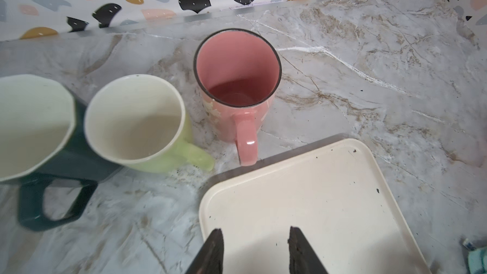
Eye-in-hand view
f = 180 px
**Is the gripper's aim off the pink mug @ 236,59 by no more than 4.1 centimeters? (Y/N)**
N

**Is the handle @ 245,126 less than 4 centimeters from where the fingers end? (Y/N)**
N

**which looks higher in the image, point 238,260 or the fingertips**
The fingertips

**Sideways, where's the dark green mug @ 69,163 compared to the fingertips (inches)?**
Left 6.1 inches

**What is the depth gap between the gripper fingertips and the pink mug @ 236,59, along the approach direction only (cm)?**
17.2 centimeters

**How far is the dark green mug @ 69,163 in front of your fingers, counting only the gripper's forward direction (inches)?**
2.7 inches

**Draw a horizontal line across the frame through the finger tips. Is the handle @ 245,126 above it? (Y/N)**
Y

